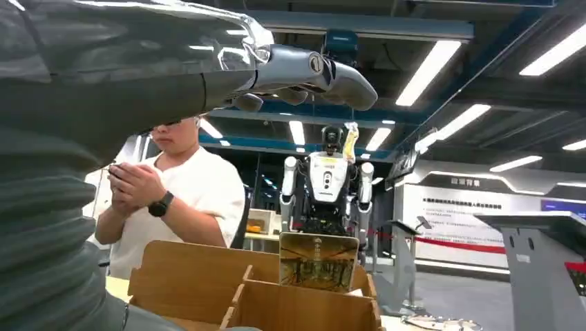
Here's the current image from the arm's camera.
Input: How much farther than pixel <278, 313> is pixel <166, 258> from the camera? Reply in plain English.
Output: The gap is 39 mm.
Input: Estimate depth: pixel <204, 251>. Reply in plain English.
Output: Roughly 261 mm.
Input: What distance separates pixel <430, 32> from the camera? Reply in plain English.
Output: Around 2295 mm.
